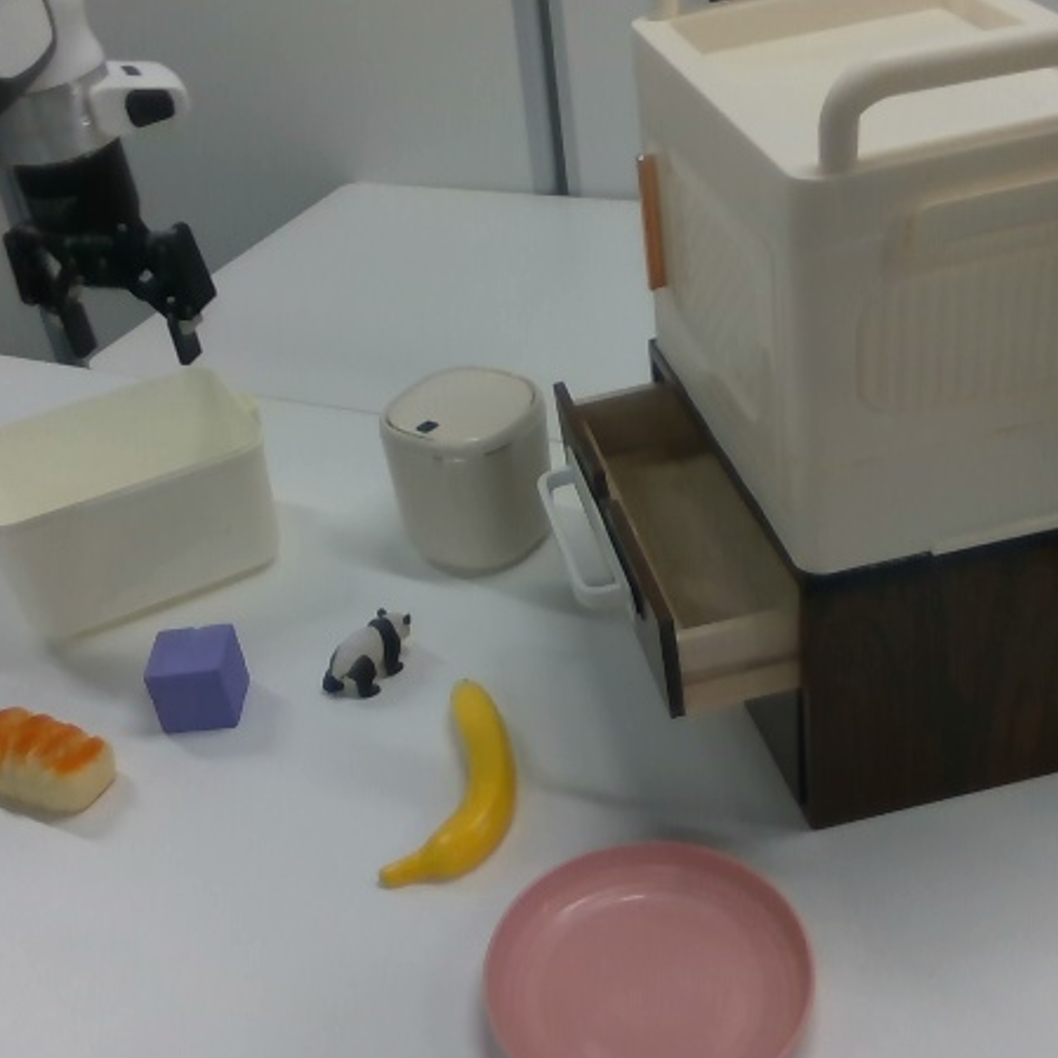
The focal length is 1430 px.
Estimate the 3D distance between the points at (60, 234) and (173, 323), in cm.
9.9
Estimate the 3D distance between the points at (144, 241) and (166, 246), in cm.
2.4
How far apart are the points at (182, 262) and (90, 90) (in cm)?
12.8
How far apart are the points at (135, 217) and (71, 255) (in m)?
0.055
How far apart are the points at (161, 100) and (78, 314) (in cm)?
19.5
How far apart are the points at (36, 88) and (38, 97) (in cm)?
0.6
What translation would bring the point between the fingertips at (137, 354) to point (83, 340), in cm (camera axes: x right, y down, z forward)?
-4.3, -1.2, 0.7
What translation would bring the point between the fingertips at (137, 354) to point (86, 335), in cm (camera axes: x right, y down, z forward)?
-4.2, -1.5, 1.0
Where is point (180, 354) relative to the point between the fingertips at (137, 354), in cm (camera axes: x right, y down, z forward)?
3.9, 0.3, -2.9
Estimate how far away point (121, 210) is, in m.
0.981
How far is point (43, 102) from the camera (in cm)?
91.3
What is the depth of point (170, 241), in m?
0.985
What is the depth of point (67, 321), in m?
1.062
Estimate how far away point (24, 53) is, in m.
0.847
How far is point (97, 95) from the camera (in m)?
0.930
